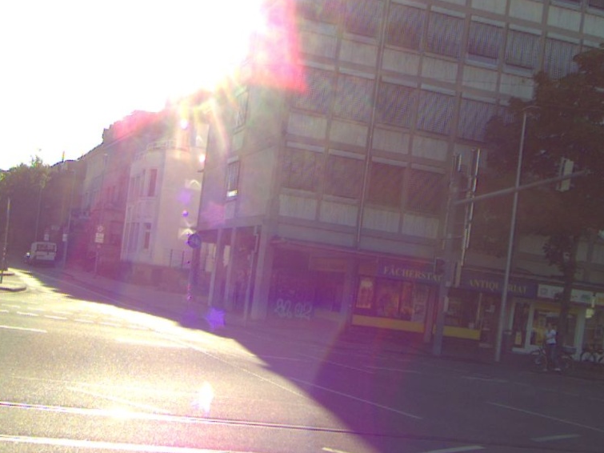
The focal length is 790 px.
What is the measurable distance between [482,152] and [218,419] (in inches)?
1073

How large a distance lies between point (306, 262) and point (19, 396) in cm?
2809

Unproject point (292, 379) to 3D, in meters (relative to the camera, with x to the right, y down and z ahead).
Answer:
(-0.18, 2.50, 13.40)

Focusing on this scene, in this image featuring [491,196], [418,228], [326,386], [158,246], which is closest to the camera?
[326,386]

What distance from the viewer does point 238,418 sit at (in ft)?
29.3

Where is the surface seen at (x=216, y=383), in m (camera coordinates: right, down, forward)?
(-1.26, 2.21, 11.41)

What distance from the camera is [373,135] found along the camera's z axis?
3238 centimetres

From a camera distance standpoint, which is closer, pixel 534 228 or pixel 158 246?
pixel 534 228

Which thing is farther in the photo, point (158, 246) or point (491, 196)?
point (158, 246)

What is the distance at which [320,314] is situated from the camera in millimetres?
34234

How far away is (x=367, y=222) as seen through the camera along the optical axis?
32.3 metres

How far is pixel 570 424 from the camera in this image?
13.0 m

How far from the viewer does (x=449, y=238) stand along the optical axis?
28091 millimetres

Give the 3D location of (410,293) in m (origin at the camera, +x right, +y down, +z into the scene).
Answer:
(4.41, 2.71, 33.82)

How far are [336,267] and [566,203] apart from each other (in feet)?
29.3

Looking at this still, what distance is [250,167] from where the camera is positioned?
34299 millimetres

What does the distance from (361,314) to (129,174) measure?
44426mm

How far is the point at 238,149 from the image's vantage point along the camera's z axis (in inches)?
1434

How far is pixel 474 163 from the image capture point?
28.1 meters

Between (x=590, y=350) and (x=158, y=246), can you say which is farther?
(x=158, y=246)

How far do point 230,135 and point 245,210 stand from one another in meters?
5.36

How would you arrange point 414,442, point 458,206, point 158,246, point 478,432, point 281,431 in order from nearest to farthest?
point 281,431 → point 414,442 → point 478,432 → point 458,206 → point 158,246

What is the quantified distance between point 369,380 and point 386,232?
57.3 ft
